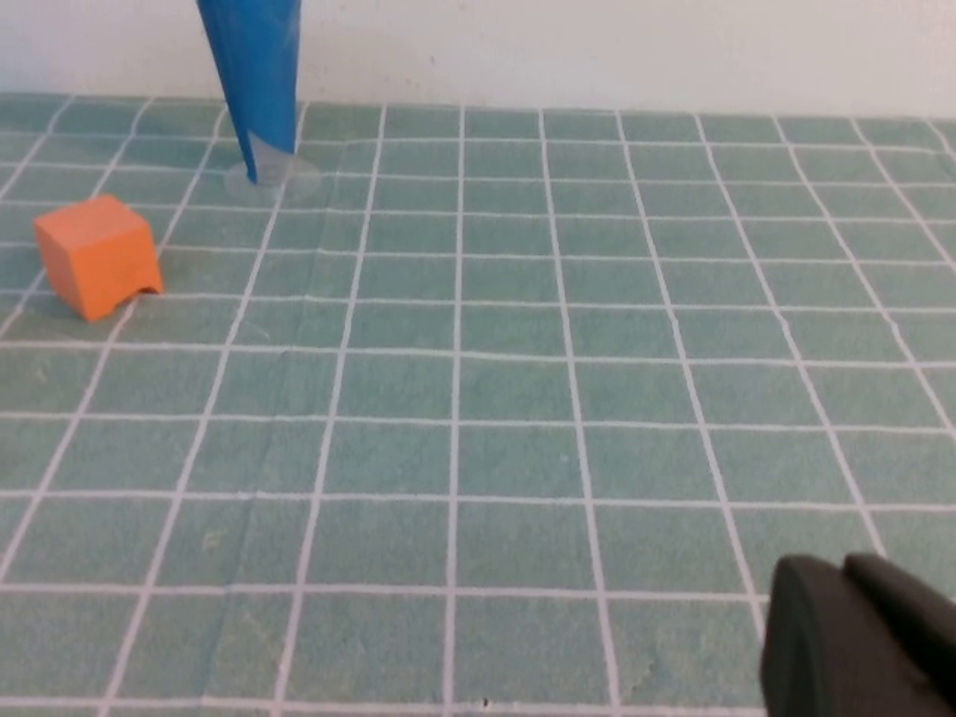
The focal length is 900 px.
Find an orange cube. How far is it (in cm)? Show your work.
Pixel: (97, 250)
Edge pixels: (47, 274), (151, 240)
Size in the image = √((151 - 47)² + (274 - 240)²) = 109 px
Real size ≈ 4.7 cm
Depth = focal length · real size / size in the image = 900 · 4.7 / 109 = 38.8 cm
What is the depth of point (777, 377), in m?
0.399
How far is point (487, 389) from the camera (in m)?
0.385
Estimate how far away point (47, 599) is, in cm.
29.6
